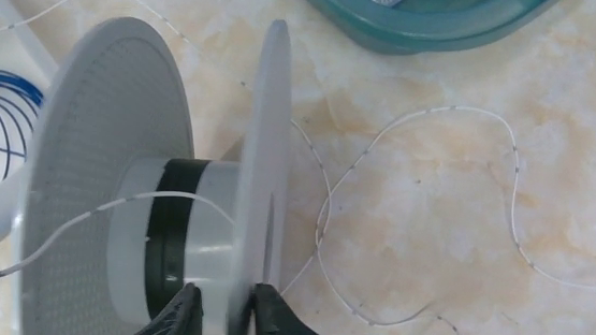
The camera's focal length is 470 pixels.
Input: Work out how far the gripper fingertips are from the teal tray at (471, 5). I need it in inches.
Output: 8.0
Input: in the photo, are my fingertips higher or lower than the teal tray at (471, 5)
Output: lower
